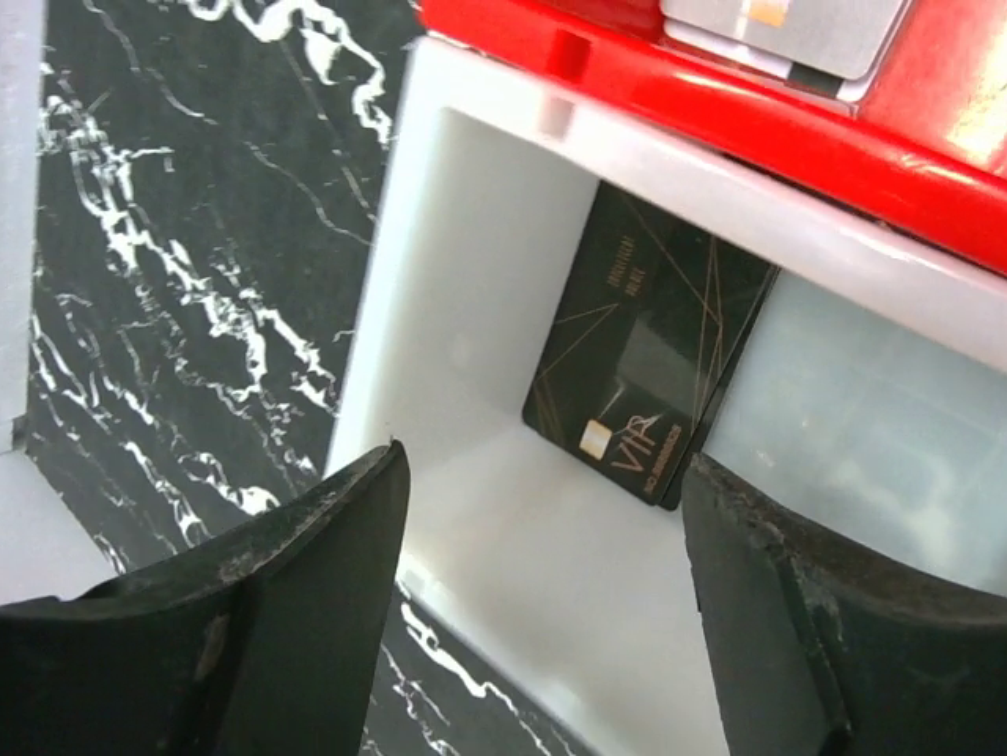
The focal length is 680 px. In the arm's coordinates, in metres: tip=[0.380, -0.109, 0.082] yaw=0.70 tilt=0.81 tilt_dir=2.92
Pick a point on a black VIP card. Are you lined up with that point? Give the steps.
Black VIP card: pixel (667, 287)
Where the gripper would land if lowered straight down: (652, 400)
Gap right in the image ≈ 0.004 m
Gap up in the image ≈ 0.033 m
Image right, in the arm's axes = (cos(yaw), sin(yaw)) = (cos(0.70), sin(0.70)) = (0.765, 0.644)
Image up, in the arm's axes = (-sin(yaw), cos(yaw)) = (-0.644, 0.765)
Move = gap right * image right + gap up * image up = 0.004 * (0.765, 0.644) + 0.033 * (-0.644, 0.765) = (-0.018, 0.028) m
Target = tip + move = (0.380, -0.109) + (-0.018, 0.028) = (0.362, -0.081) m
Length of the move = sqrt((-0.018)^2 + 0.028^2) = 0.033 m
Lined up (within 0.02 m)? 0.033 >= 0.02, so no
